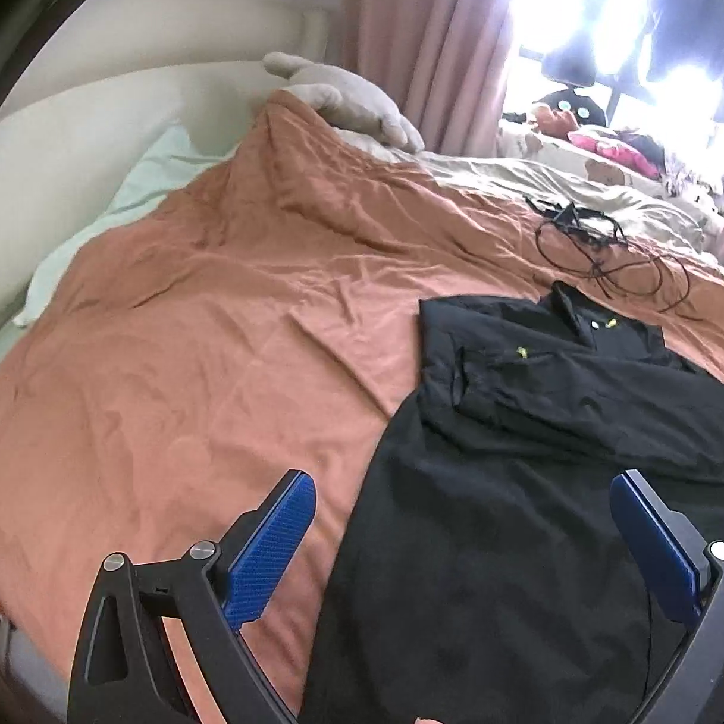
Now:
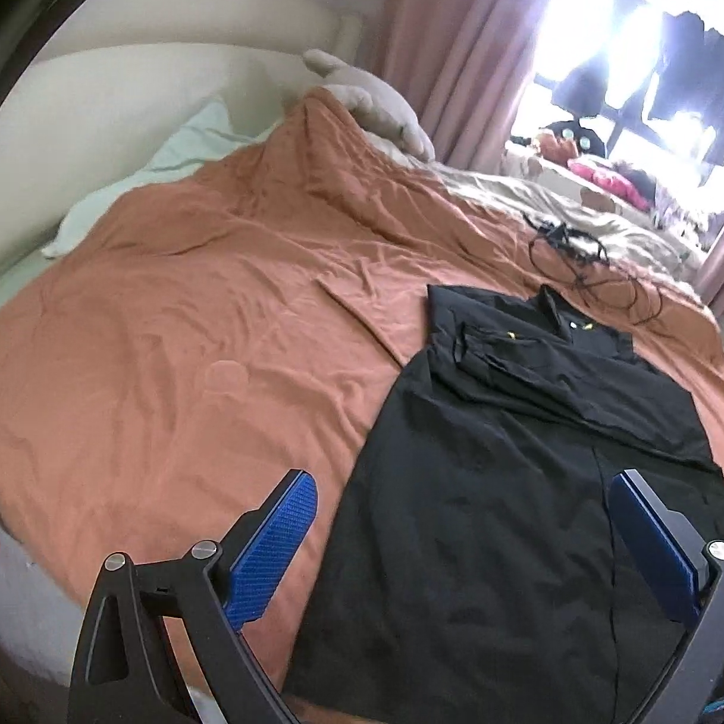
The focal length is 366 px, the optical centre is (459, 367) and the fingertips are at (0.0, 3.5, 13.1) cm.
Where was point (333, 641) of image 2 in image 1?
out of view
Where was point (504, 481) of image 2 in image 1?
[517, 558]
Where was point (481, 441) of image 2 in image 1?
[488, 510]
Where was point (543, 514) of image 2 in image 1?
[566, 592]
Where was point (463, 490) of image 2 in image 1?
[468, 582]
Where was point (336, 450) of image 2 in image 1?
[311, 543]
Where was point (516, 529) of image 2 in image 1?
[533, 619]
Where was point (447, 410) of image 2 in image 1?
[444, 475]
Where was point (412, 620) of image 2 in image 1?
out of view
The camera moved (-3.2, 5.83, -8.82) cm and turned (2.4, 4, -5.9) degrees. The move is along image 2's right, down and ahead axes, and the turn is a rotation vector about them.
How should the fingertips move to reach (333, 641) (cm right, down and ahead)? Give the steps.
In image 1: out of view, so can't triangulate
Depth by eye ~ 18.6 cm
Right of the camera ~ -8.6 cm
Down from the camera ~ 18.6 cm
Offset = (right, down, depth) - fingertips = (-8.6, 18.6, 18.6) - (0.0, 3.5, 13.1) = (-8.6, 15.1, 5.5) cm
Between the fingers? no
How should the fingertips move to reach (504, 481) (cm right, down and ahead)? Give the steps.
In image 1: (517, 558)
Lens distortion: too large to triangulate
Depth by eye ~ 34.9 cm
Right of the camera ~ 4.4 cm
Down from the camera ~ 11.3 cm
Offset = (right, down, depth) - fingertips = (4.4, 11.3, 34.9) - (0.0, 3.5, 13.1) = (4.4, 7.8, 21.8) cm
Between the fingers? no
